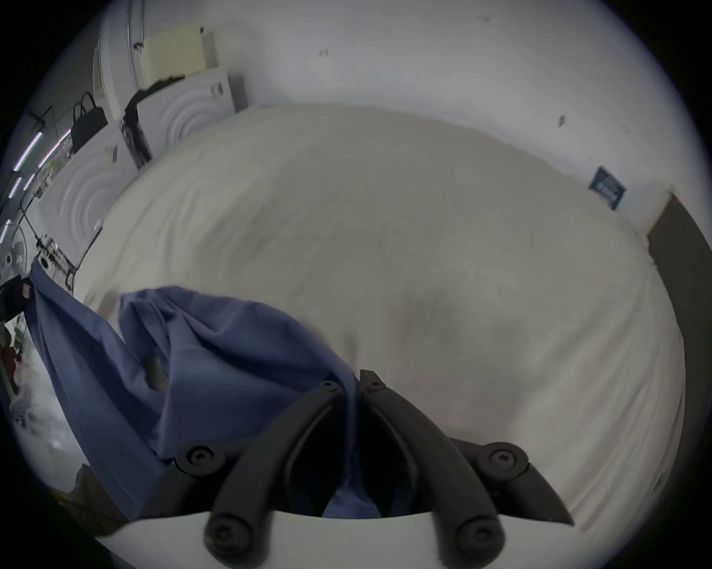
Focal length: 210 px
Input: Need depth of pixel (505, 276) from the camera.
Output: approximately 16.4 cm
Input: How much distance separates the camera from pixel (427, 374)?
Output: approximately 12.8 cm
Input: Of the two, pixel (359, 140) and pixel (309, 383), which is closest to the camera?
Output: pixel (309, 383)
